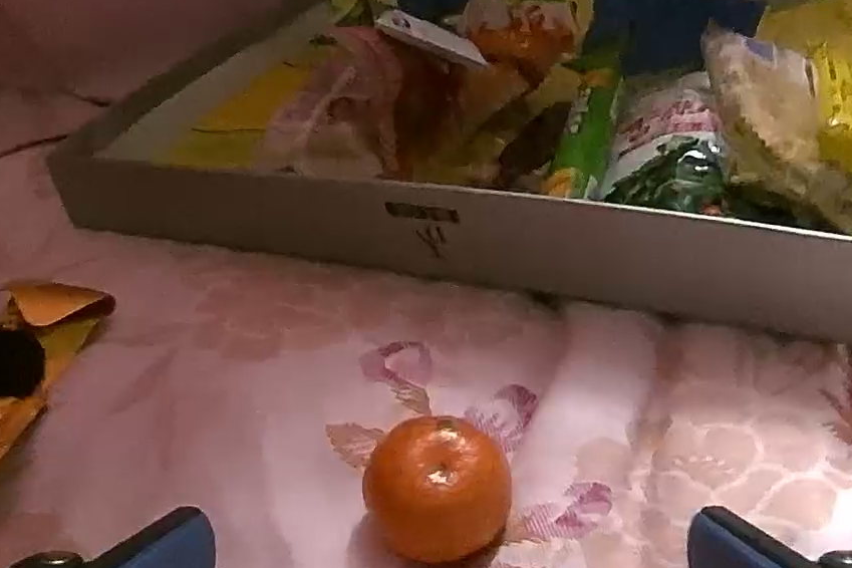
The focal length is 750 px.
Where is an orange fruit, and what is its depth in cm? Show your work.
Pixel: (434, 477)
Endpoints: (363, 490), (510, 490)
Span in pixels = 510 − 363 = 147 px
Actual span ≈ 3.3 cm
Depth = focal length × actual span / span in pixels = 750 × 3.3 / 147 = 16.8 cm
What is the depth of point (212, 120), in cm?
36.0
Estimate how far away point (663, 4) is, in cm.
37.4
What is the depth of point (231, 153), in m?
0.332
